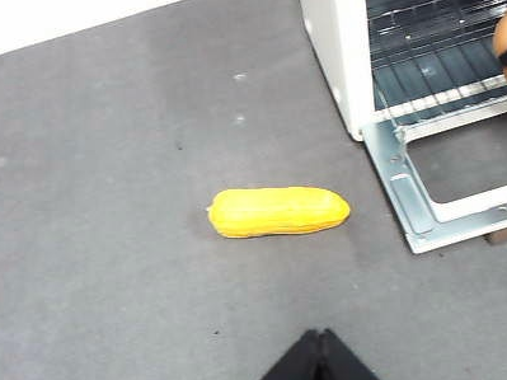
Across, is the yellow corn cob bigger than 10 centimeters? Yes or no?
No
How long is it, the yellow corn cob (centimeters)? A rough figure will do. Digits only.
13
